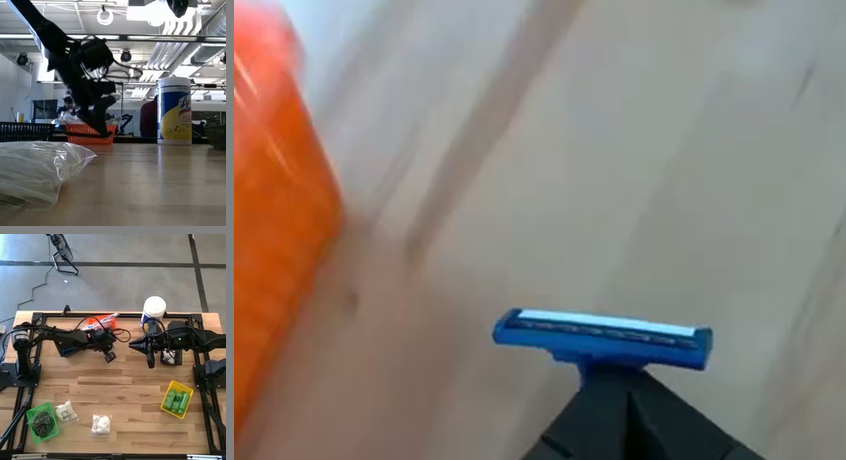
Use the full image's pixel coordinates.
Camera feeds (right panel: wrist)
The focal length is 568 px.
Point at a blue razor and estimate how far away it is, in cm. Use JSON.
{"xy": [602, 336], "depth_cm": 9.9}
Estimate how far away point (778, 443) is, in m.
0.133
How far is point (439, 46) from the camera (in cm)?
16.5
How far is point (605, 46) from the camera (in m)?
0.163
